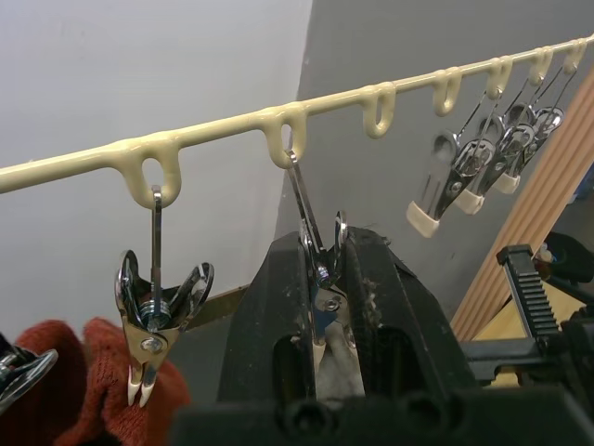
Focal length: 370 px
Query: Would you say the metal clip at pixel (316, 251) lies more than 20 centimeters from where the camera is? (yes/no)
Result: No.
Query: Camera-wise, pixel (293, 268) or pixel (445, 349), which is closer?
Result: pixel (445, 349)
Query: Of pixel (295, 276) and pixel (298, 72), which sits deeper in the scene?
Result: pixel (298, 72)
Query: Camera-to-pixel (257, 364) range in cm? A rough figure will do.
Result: 6
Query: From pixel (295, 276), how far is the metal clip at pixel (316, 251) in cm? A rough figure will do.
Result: 2
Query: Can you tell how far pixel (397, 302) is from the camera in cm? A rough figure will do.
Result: 7
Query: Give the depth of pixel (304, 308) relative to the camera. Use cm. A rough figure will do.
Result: 7
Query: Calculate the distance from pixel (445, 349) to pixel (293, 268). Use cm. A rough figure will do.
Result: 4
